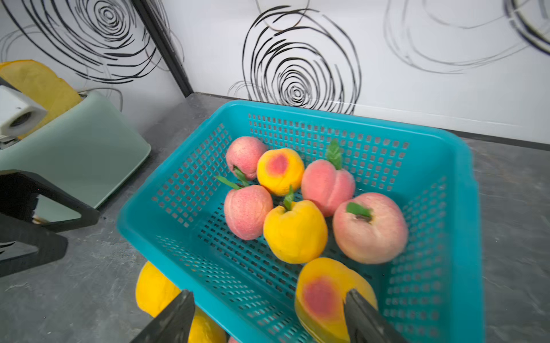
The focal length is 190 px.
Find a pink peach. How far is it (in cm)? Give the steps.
Position in the image: (371, 241)
Edges: (337, 242), (403, 216)
Size in the image = √((403 − 337)² + (242 − 216)²) = 71 px
Physical size ≈ 7.4 cm
Depth = focal length × physical size ÷ size in the image = 190 × 7.4 ÷ 71 = 19.8 cm
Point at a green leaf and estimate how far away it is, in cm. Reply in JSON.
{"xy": [333, 156], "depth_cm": 26.2}
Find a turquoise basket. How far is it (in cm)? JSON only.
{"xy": [409, 162], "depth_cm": 24.5}
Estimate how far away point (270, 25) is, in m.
0.428
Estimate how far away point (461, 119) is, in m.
0.353
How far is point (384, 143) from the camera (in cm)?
25.2
